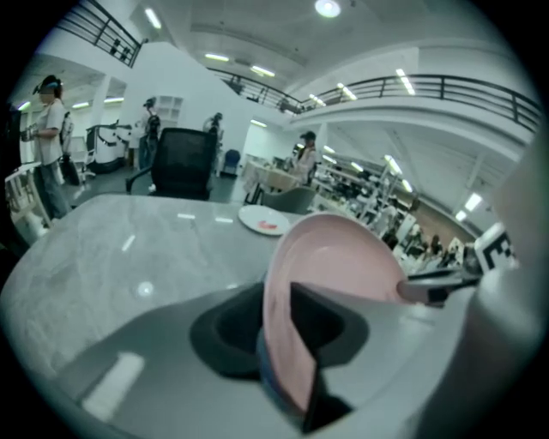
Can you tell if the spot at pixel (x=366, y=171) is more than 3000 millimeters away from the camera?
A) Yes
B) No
B
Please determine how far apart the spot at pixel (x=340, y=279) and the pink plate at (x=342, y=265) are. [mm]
19 millimeters.
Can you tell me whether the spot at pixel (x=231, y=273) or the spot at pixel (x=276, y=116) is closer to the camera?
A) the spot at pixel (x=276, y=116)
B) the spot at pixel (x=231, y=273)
B
